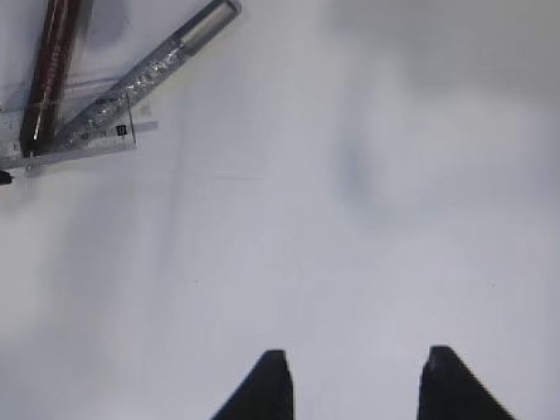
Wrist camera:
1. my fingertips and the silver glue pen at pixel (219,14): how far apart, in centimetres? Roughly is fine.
24 centimetres
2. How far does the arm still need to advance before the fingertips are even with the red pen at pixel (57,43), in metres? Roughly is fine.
0.24 metres
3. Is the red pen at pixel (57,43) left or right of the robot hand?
Left
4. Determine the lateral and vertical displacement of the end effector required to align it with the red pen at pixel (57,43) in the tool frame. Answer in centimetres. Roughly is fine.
Left 15 centimetres and up 3 centimetres
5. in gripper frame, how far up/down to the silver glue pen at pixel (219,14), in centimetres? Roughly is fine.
Up 5 centimetres
